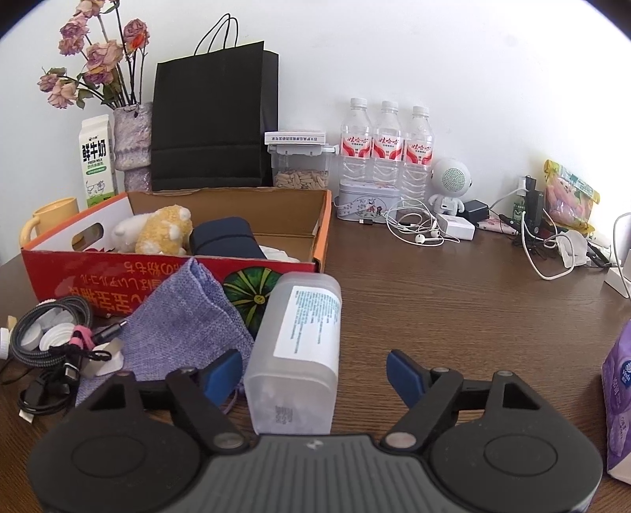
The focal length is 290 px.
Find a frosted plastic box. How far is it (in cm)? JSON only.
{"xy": [290, 382], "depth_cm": 11.2}
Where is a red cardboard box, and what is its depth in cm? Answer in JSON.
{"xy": [288, 219], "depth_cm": 39.7}
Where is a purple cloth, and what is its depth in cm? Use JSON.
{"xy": [187, 323], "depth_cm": 18.2}
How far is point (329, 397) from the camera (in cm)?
11.9
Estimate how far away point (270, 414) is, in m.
0.125
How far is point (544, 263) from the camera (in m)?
0.406
